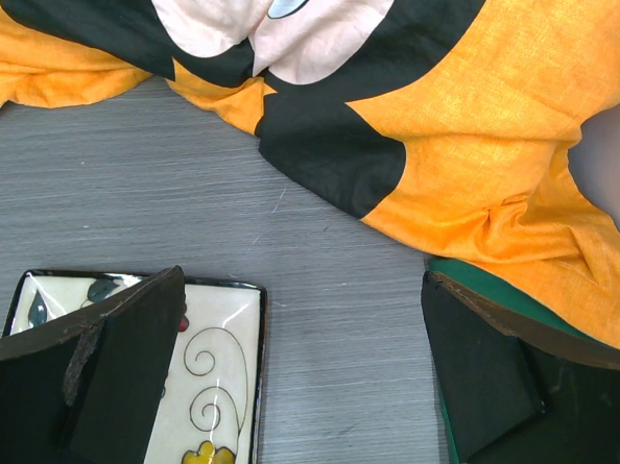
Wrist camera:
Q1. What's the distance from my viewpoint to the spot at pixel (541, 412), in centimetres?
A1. 7.2cm

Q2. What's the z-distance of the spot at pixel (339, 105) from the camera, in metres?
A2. 0.310m

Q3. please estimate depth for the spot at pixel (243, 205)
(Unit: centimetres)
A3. 37.8cm

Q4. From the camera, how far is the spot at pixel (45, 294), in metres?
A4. 0.340m

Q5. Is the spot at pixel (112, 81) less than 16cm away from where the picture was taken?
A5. No

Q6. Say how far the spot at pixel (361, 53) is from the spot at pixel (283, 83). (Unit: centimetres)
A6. 8.0cm

